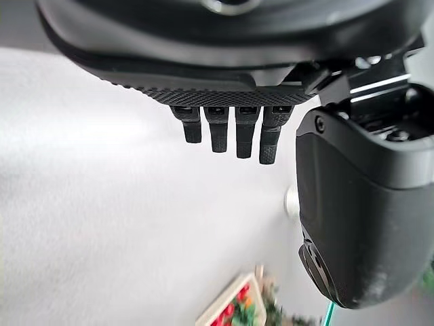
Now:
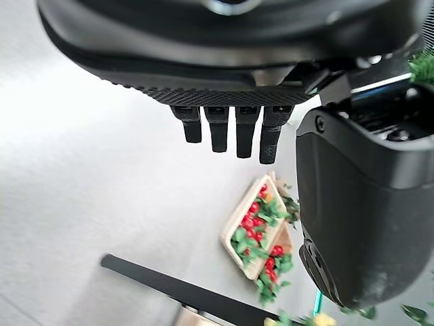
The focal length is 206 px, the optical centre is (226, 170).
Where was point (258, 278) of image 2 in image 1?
out of view
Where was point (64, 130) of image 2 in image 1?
[57, 219]
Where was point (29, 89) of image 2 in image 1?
[41, 184]
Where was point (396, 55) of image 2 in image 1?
on the gripper
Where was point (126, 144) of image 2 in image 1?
[111, 234]
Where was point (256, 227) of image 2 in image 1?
out of view
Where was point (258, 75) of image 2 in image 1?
on the gripper
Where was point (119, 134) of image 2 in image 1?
[107, 224]
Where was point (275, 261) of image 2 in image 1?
out of view
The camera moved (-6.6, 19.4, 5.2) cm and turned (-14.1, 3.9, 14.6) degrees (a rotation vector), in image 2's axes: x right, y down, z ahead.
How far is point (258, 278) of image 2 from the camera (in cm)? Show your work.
Match in image 1: out of view, so can't triangulate
Estimated depth ≈ 102.1 cm
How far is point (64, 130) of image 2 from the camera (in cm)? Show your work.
Match in image 1: (57, 219)
Lens distortion: small
With the camera's turn undone = (57, 219) rotated by (14.1, -3.9, -14.6) degrees = (54, 212)
Parallax in y = 212 - 130 = 82 px
Pixels from centre = 212 - 170 = 42 px
Depth = (focal length · move down - pixels from centre · move ahead) / parallax = (206 · 19.4 - 42 · 5.2) / 82 = (3996.4 - 218.4) / 82 = 3778 / 82 = 46.1 cm
